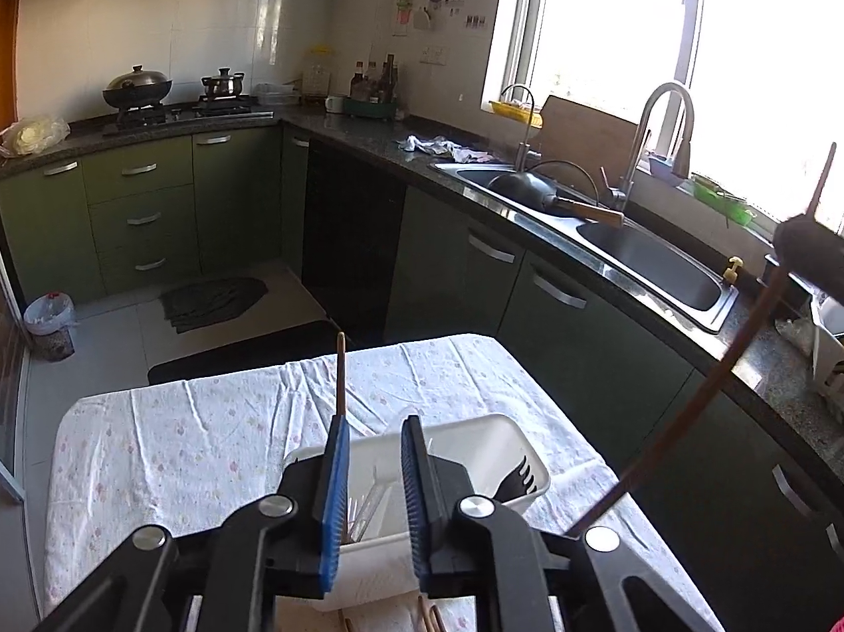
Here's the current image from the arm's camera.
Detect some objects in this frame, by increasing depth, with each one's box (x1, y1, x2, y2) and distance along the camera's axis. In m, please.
1. black fork: [493, 455, 538, 503], 0.223 m
2. white plastic basket: [284, 414, 550, 611], 0.248 m
3. metal faucet: [610, 81, 694, 212], 0.643 m
4. stainless steel sink: [433, 163, 738, 333], 0.826 m
5. wooden cutting board: [531, 95, 636, 187], 1.037 m
6. trash bin: [23, 292, 75, 361], 1.265 m
7. silver cooking pot: [102, 65, 173, 110], 1.279 m
8. silver cooking pot: [201, 67, 245, 98], 1.550 m
9. black floor mat: [148, 321, 338, 385], 1.628 m
10. black floor mat: [160, 277, 267, 334], 1.752 m

